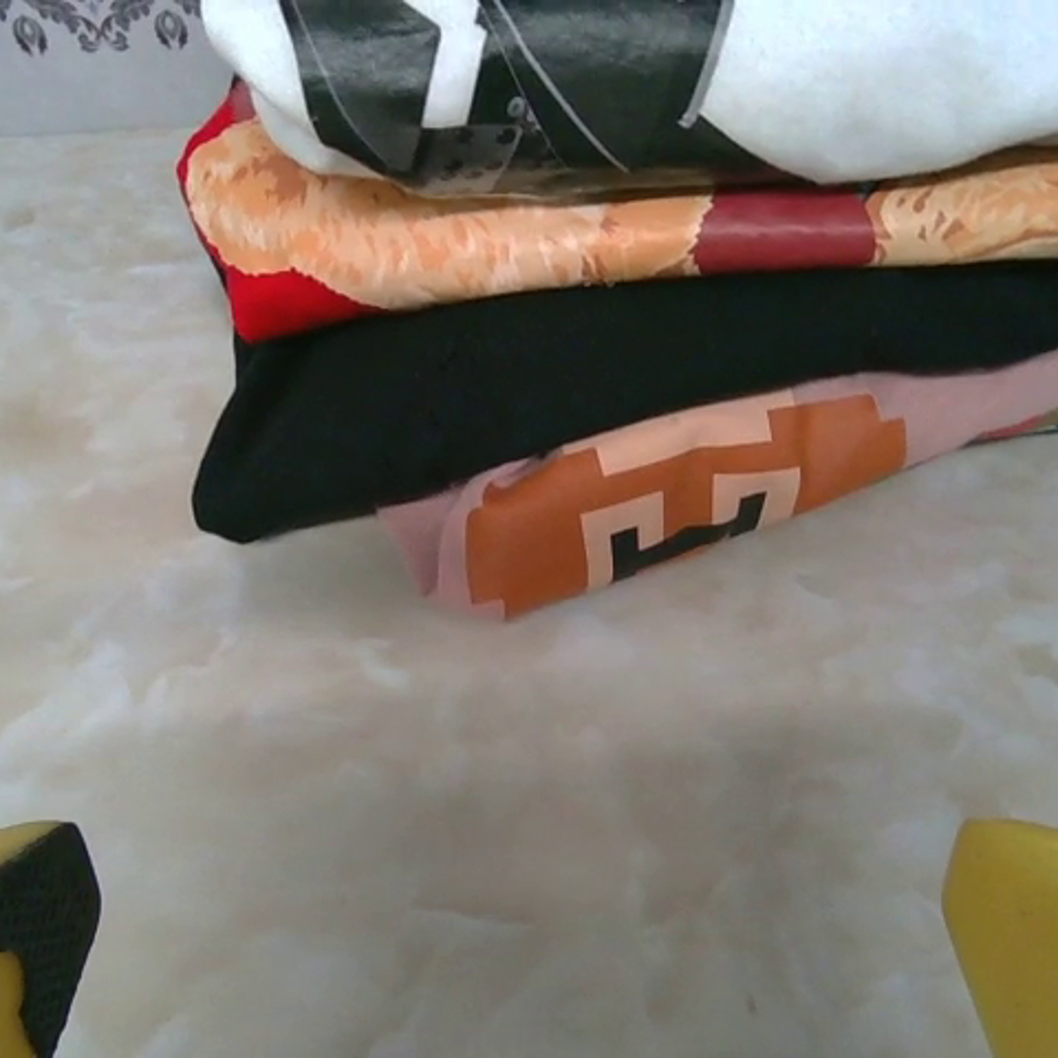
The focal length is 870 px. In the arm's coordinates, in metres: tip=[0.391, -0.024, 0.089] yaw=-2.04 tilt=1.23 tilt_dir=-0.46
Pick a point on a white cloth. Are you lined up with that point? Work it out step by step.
White cloth: at (838, 89)
Spot straight below the gripper: below the picture
Gap right in the picture ≈ 0.056 m
Gap up in the picture ≈ 0.120 m
Picture right, in the arm's axes = (cos(yaw), sin(yaw)) = (cos(-2.04), sin(-2.04)) = (-0.452, -0.892)
Picture up, in the arm's axes = (-sin(yaw), cos(yaw)) = (0.892, -0.452)
Move = gap right · picture right + gap up · picture up = 0.056 · (-0.452, -0.892) + 0.120 · (0.892, -0.452) = (0.082, -0.104) m
New position = tip + move = (0.391, -0.024) + (0.082, -0.104) = (0.473, -0.128) m
Length of the move = √(0.082² + (-0.104)²) = 0.132 m
Lined up (within 0.02 m)? 0.132 ≥ 0.02, so no
